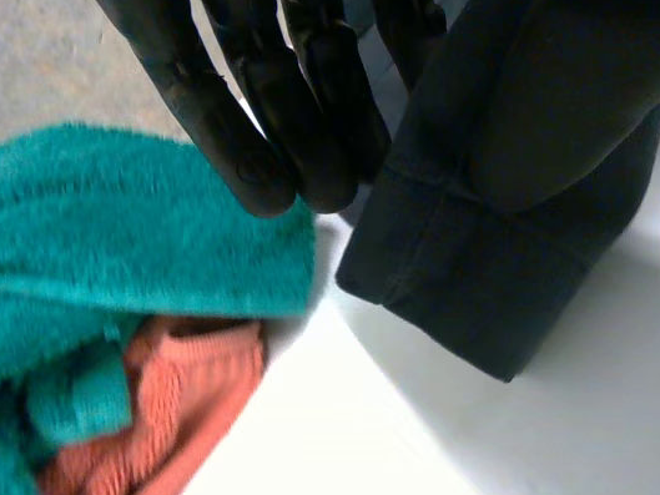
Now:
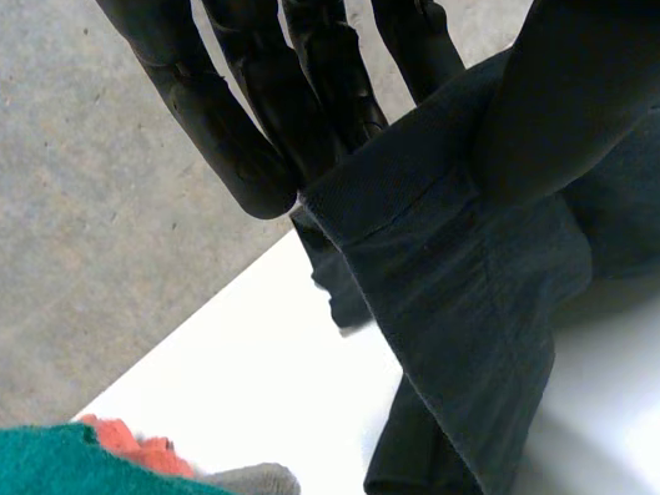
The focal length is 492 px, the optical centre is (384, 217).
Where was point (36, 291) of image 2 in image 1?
[38, 121]
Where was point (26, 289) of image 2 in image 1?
[27, 119]
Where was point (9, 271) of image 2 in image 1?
[4, 99]
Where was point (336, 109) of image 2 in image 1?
moved
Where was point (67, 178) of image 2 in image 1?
out of view
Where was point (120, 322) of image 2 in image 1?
hidden
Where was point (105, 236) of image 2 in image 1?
[95, 58]
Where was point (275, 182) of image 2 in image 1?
on the gripper
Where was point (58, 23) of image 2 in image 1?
out of view
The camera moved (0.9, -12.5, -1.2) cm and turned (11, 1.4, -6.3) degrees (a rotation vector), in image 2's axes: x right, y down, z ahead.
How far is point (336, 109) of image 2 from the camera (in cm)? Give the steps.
Same point in image 1: it moved, so can't triangulate
Depth: about 13.6 cm
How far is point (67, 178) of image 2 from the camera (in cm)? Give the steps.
Same point in image 1: out of view, so can't triangulate
Depth: about 52.8 cm
